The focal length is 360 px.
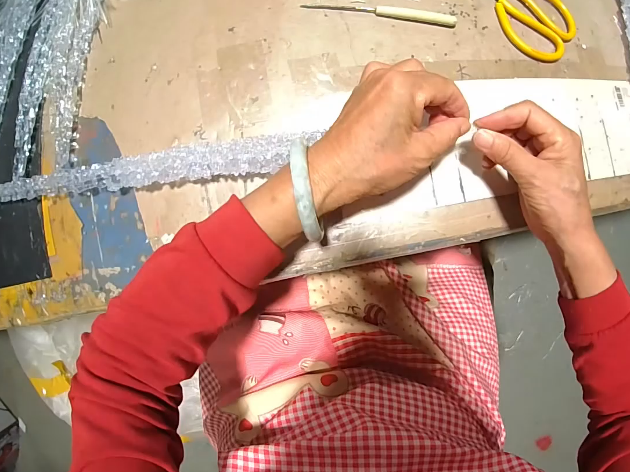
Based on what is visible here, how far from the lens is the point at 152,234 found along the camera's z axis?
314 millimetres

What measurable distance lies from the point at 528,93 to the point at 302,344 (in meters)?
0.358

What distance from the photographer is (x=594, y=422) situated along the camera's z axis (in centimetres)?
23.9

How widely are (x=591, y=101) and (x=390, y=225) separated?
0.883ft

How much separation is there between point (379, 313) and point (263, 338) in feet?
0.512

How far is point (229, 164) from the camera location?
28.1 centimetres

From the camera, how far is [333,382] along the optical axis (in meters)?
0.349

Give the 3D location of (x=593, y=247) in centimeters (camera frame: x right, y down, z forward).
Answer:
(20.9, 1.0, 21.1)

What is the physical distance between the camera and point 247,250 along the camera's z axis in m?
0.219

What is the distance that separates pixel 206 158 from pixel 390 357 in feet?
0.932

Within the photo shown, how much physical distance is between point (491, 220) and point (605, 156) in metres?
0.163

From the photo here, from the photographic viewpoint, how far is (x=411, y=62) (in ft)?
0.792

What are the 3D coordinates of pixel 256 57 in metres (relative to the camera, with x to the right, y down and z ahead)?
(-0.061, -0.165, 0.304)

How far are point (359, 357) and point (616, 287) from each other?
284mm

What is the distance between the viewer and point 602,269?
21.2 centimetres

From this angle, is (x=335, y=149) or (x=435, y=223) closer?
(x=335, y=149)

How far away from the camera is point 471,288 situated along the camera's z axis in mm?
505

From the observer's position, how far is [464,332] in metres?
0.447

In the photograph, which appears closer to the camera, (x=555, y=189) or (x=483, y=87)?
(x=555, y=189)

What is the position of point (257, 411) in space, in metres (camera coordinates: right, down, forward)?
(-0.070, 0.188, 0.352)

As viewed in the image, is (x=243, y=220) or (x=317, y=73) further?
(x=317, y=73)
